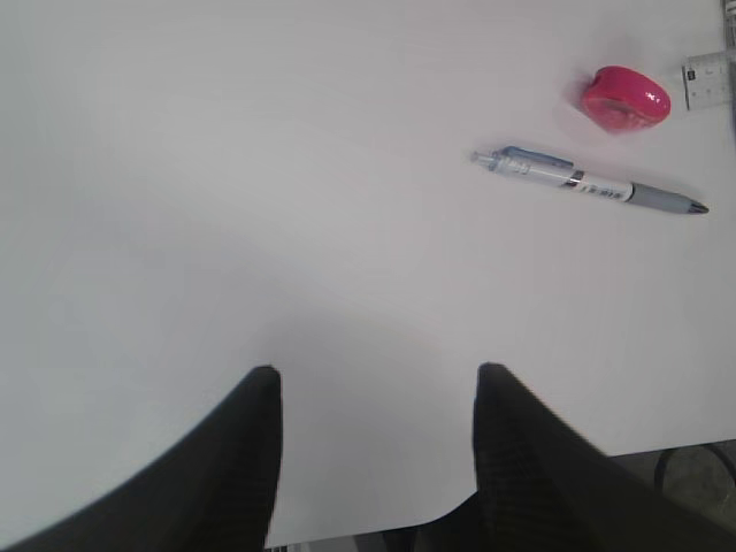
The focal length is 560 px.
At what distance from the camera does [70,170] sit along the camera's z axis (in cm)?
26.8

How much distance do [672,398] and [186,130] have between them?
320mm

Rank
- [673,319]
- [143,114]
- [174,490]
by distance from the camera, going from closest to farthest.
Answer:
[174,490]
[143,114]
[673,319]

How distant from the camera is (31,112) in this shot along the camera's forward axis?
0.263 m

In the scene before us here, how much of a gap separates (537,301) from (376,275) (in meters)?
0.096

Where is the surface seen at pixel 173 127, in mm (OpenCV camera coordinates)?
(-95, -63, 276)

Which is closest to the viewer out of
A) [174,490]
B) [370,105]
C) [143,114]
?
[174,490]

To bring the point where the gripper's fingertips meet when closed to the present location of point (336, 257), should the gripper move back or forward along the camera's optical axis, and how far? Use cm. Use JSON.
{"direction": "forward", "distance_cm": 17.8}

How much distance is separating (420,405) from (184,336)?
0.434 ft

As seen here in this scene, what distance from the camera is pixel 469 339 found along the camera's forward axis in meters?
0.319

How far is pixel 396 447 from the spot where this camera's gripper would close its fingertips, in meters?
0.209

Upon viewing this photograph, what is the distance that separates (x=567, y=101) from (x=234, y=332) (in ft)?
0.724

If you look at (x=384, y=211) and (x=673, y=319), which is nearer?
(x=384, y=211)

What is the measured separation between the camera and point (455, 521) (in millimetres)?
329

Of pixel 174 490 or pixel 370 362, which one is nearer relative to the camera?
pixel 174 490

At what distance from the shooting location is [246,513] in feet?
0.304

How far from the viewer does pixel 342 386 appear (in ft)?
1.003

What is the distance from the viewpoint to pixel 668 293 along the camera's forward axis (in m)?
0.342

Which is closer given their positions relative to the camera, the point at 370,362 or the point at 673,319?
the point at 370,362

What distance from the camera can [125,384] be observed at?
283mm

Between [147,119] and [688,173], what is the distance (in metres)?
0.302

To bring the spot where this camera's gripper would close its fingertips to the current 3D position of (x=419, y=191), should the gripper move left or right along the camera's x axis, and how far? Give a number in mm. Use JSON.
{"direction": "right", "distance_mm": 25}

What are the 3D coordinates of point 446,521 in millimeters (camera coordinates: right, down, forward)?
(45, 152, 328)

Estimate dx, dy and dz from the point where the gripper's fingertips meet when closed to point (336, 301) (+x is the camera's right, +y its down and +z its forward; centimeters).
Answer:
(-1.9, -0.8, 18.0)

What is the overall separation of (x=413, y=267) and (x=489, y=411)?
20.4cm

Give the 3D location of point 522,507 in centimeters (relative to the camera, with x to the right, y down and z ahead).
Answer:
(2.4, 3.9, 8.9)

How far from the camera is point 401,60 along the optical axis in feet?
0.969
